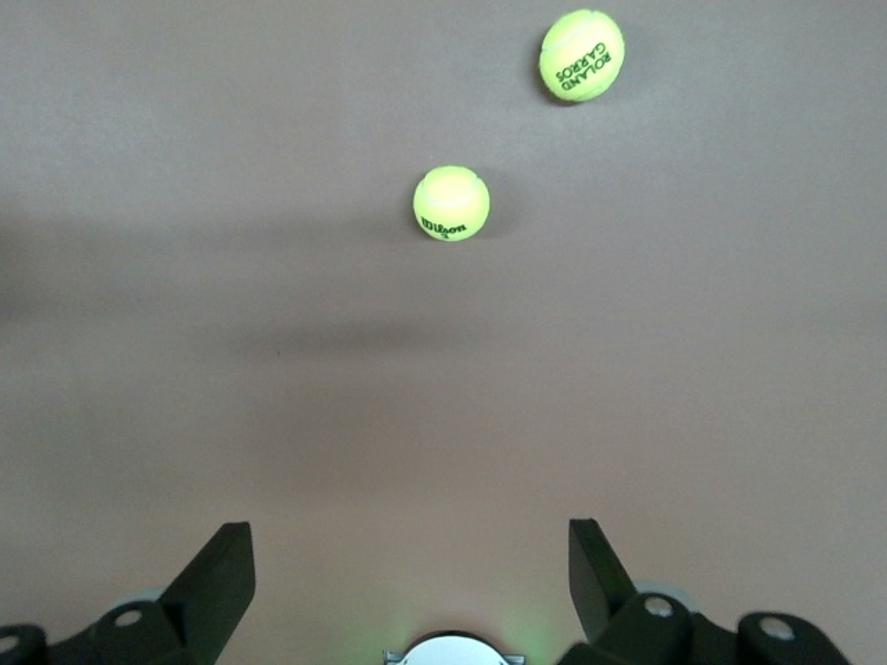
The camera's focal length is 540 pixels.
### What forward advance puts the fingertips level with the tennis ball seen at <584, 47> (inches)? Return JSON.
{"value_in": 11.1}

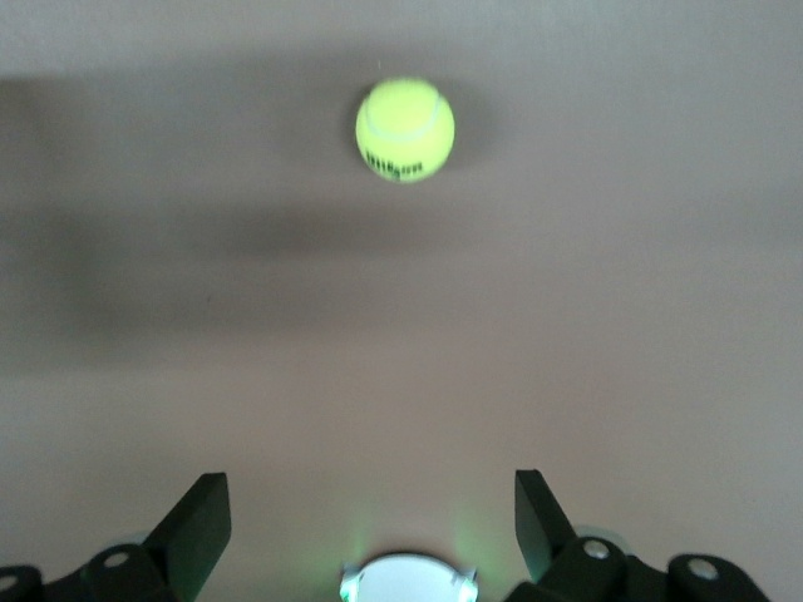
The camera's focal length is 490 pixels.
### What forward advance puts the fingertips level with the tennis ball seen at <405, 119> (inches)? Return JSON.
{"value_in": 6.4}

